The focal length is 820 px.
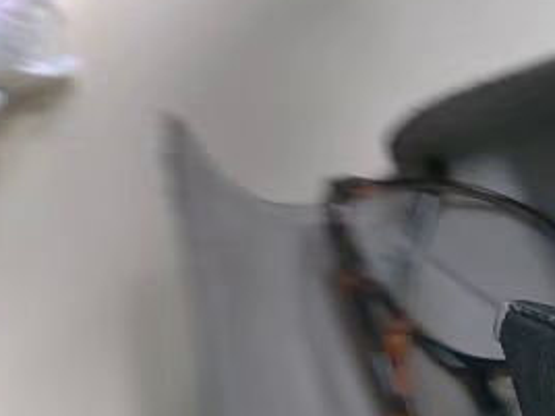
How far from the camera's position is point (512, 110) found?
6.86 inches

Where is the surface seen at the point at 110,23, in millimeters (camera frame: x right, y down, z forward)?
(-53, -58, 257)

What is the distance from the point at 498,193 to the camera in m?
0.179

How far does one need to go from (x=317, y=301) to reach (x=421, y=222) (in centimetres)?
2.8

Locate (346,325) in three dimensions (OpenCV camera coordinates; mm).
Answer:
(15, 26, 182)

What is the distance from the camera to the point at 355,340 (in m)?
0.179

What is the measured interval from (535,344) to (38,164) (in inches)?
6.77

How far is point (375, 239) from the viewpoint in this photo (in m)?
0.187

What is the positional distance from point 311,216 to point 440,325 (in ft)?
0.136

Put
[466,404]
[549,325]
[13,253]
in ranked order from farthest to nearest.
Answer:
[13,253]
[466,404]
[549,325]

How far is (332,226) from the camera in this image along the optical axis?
0.192m

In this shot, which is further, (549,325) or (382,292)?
(382,292)

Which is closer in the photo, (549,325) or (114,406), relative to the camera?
(549,325)

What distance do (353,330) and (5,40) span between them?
135 millimetres

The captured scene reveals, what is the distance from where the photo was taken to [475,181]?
182 mm

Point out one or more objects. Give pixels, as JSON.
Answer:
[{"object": "glasses", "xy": [471, 377]}]

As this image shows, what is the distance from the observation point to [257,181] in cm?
20.7

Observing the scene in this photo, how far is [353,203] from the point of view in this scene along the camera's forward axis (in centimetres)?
19.2
